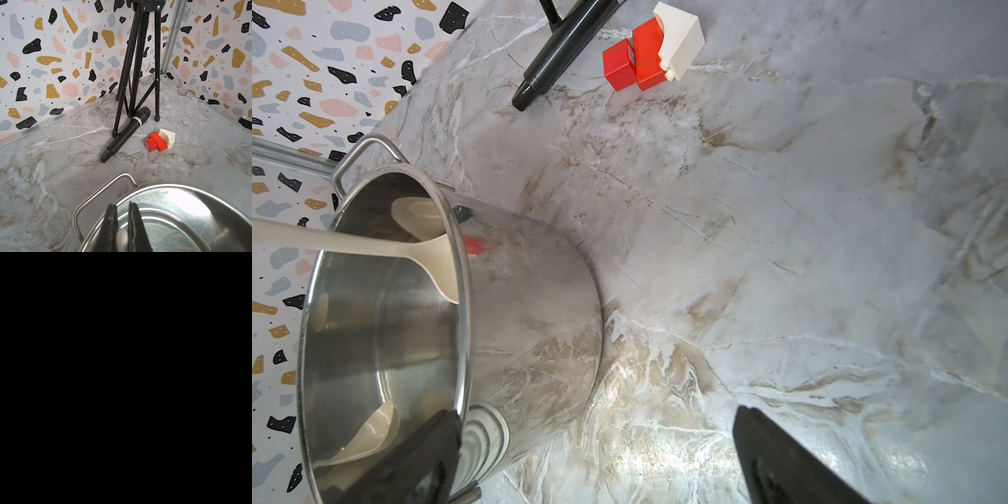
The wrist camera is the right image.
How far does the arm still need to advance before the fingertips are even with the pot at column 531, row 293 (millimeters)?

116 mm along the approach axis.

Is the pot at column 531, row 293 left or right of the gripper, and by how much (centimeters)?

My estimate is 5.1 cm left.

